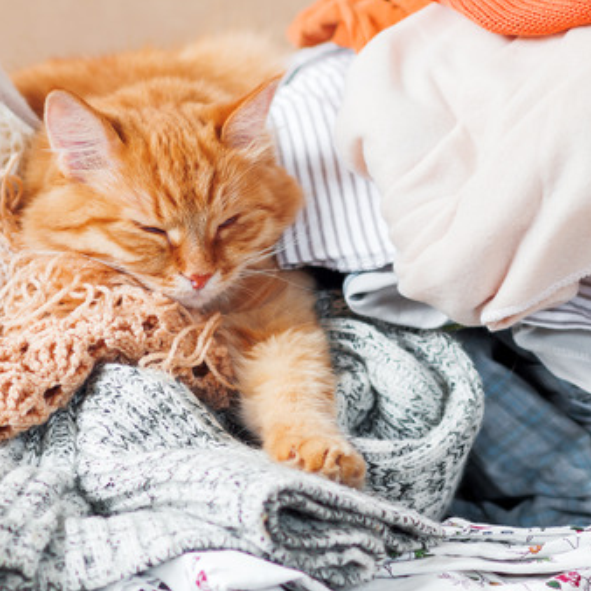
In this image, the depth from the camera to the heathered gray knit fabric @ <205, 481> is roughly 45.8 cm.
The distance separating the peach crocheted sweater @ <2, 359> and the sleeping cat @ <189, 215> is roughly 13.0 cm.
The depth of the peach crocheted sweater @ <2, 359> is 52.0 cm.
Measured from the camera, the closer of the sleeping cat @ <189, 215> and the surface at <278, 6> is the sleeping cat @ <189, 215>.
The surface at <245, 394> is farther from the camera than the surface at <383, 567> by 8.5 cm.
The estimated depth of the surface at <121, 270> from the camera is 59.9 cm.
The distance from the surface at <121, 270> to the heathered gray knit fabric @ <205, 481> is 16.4 cm.
